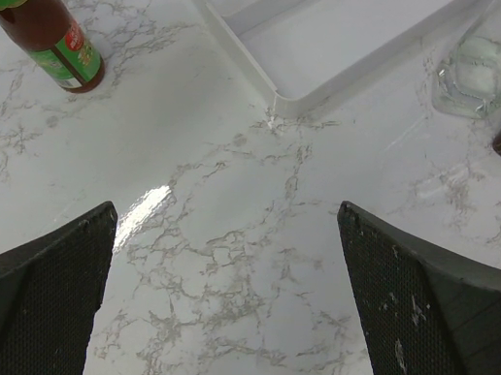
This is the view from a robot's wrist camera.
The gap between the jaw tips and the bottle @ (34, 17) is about 10 inches.
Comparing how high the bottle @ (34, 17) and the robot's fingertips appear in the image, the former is higher.
